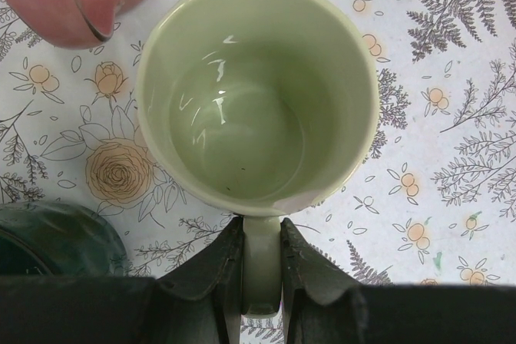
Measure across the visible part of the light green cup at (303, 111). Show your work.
Real span ~ 8.2 cm
Opposite edges: (179, 183), (374, 71)
Apparent span = sqrt((374 - 179)**2 + (183 - 71)**2) = 225 px
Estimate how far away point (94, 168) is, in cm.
19.6
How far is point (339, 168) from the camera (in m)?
0.13
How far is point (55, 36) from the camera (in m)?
0.11
